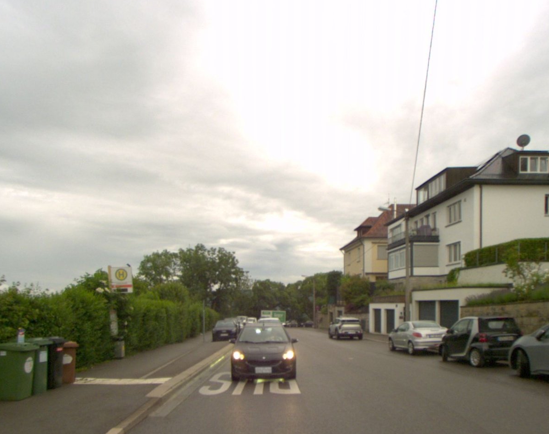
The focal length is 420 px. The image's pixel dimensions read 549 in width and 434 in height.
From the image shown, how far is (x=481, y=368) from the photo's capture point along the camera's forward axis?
1153 centimetres

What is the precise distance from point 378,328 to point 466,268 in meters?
10.9

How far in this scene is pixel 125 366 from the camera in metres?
12.7

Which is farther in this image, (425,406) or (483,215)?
(483,215)

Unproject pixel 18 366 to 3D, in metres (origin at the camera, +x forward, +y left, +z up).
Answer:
(6.75, 4.38, -2.52)

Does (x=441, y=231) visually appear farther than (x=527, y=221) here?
Yes

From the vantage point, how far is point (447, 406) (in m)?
6.85

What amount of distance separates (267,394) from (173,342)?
53.0ft

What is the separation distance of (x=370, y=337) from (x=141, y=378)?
21456mm

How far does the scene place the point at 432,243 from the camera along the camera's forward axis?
3644 centimetres

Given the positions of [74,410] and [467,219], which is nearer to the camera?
[74,410]

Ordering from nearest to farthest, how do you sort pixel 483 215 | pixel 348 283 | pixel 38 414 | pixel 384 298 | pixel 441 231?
1. pixel 38 414
2. pixel 483 215
3. pixel 384 298
4. pixel 441 231
5. pixel 348 283

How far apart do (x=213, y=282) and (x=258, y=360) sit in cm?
5722

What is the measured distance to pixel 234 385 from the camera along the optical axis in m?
9.84

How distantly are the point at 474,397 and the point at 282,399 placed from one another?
371 centimetres

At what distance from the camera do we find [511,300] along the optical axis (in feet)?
56.6

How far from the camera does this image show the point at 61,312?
9.85 meters

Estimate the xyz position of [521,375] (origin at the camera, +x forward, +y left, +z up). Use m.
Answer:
(9.40, -5.89, -3.71)

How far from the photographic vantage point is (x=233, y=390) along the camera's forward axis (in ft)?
30.5

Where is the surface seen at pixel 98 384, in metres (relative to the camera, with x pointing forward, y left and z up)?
(9.25, 4.17, -3.90)

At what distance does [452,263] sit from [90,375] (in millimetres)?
30395

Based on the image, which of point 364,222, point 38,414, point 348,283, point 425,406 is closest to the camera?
point 38,414

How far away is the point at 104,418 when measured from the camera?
614 cm
